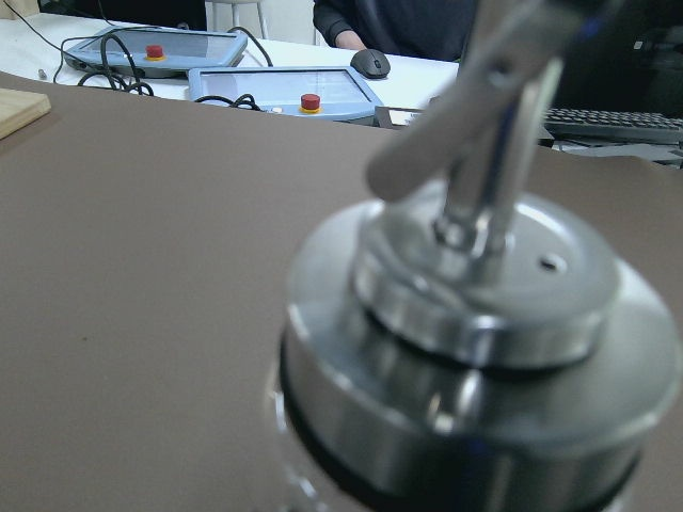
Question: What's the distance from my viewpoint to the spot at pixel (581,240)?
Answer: It's roughly 15.8 cm from the lens.

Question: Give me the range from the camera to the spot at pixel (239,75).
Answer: It's roughly 84.9 cm from the lens.

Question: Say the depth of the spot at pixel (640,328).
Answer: Maybe 17.3 cm.

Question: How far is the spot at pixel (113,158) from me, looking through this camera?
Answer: Looks like 42.6 cm.

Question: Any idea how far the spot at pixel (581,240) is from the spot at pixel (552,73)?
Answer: Roughly 5.9 cm.

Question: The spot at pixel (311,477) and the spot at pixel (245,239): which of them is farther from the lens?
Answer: Looks like the spot at pixel (245,239).

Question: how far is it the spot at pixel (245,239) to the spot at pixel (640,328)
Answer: Just about 24.9 cm.

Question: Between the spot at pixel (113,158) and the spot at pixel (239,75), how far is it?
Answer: About 48.0 cm.

